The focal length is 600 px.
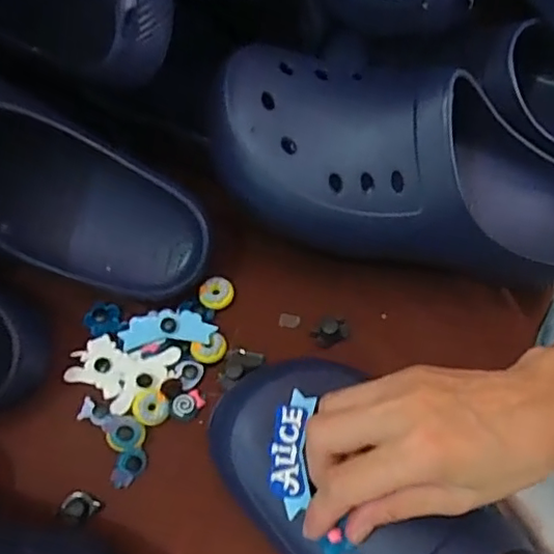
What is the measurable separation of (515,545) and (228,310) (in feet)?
0.788

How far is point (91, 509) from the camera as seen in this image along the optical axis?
0.381 m

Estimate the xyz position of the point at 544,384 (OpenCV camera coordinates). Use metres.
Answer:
(0.128, 0.051, 0.274)

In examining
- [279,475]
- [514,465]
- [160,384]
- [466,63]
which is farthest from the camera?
[466,63]

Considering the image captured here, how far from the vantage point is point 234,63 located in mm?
399

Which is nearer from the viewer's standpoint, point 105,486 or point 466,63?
point 105,486

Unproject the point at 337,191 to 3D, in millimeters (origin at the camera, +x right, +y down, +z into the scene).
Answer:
(39, -53, 381)

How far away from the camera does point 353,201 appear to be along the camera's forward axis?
0.380 m

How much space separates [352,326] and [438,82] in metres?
0.168

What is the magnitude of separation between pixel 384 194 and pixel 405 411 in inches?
6.32

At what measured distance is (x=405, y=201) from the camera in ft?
1.224

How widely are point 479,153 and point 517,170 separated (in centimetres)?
3.0

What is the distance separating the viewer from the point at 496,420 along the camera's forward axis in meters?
0.256

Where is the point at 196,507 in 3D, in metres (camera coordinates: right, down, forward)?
(-0.052, 0.151, 0.385)

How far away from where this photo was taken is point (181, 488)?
389 millimetres

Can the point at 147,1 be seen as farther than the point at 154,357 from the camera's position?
No

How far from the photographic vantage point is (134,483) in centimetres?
39.0

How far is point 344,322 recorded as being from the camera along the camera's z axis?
42.3 centimetres

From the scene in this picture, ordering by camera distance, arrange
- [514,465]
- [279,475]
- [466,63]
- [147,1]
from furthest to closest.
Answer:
[466,63] → [147,1] → [279,475] → [514,465]

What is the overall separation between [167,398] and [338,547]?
0.160 m

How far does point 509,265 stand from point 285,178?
0.532 feet

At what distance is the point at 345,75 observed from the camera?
0.397m

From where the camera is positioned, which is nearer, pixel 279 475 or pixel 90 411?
pixel 279 475
